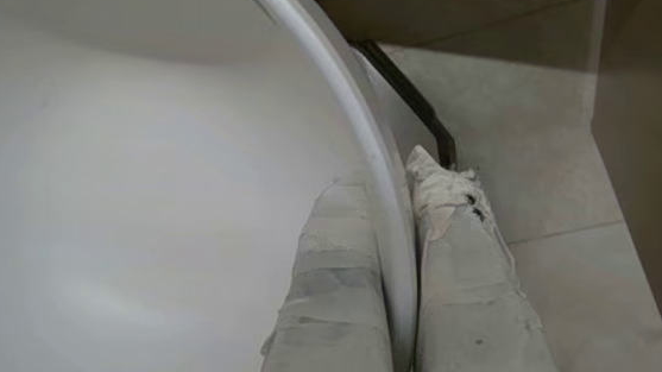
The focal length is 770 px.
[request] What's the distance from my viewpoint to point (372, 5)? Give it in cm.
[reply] Approximately 118 centimeters
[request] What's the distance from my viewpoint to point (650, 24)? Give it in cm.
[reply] Approximately 71 centimeters
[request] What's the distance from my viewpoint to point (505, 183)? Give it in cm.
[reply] Approximately 121 centimeters
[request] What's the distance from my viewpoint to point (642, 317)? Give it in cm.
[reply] Approximately 121 centimeters
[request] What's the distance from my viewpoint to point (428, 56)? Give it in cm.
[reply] Approximately 119 centimeters
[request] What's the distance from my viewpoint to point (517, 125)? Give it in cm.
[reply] Approximately 118 centimeters
